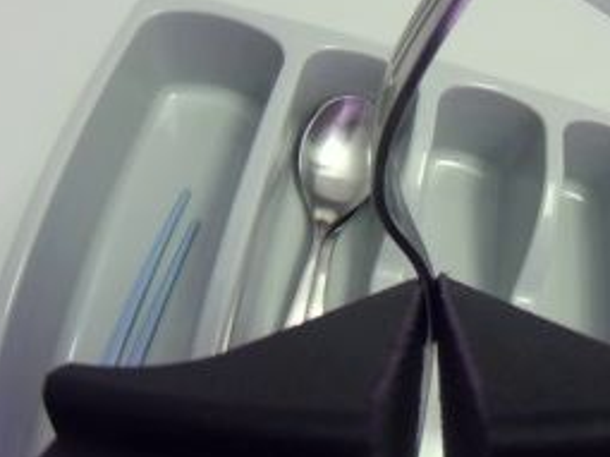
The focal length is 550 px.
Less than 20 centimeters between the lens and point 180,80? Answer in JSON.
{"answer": false}
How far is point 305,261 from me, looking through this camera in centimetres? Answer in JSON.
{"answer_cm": 26.1}
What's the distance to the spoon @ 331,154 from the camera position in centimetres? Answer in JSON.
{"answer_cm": 26.0}
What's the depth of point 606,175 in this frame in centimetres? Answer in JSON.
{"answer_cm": 26.5}
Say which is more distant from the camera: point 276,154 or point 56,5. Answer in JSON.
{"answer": "point 56,5"}
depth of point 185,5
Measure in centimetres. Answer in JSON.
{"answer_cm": 24.9}
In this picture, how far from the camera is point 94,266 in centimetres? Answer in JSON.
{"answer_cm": 25.2}
